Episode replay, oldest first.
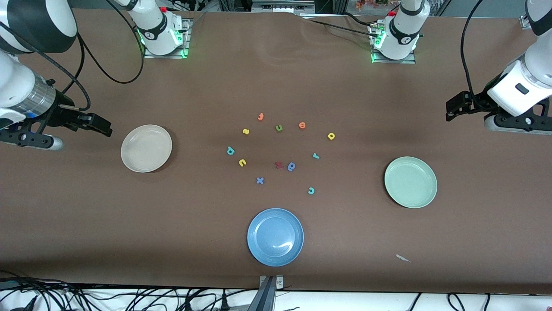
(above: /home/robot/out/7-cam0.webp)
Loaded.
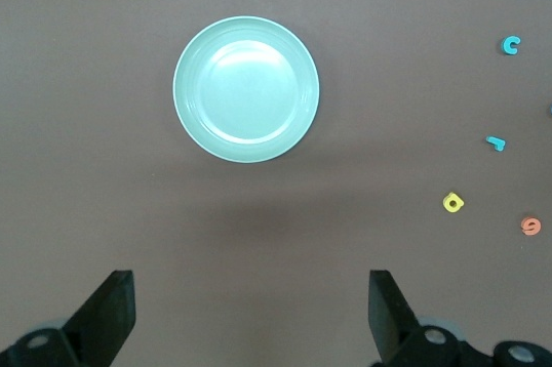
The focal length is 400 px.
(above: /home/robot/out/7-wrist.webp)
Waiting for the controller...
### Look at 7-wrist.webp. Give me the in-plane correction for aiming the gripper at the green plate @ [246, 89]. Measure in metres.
left: 0.034; up: 0.082

